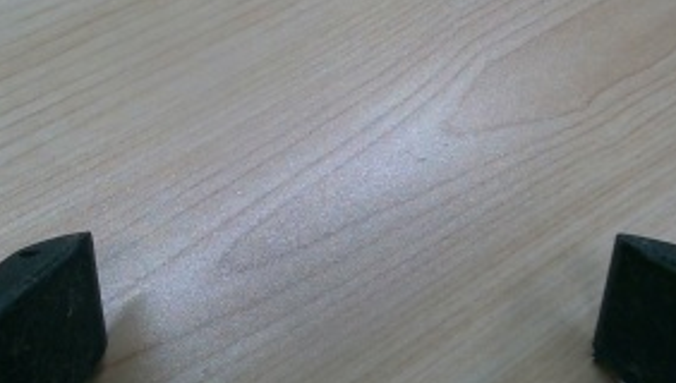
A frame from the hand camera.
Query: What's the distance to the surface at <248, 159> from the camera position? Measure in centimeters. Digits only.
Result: 11.6
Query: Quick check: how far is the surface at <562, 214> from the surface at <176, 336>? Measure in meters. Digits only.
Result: 0.084
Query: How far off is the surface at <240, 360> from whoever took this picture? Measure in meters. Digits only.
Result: 0.095
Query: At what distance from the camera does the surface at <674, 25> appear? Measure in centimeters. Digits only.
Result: 14.6
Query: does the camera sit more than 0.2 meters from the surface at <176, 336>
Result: No.
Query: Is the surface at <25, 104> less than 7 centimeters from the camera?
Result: No.
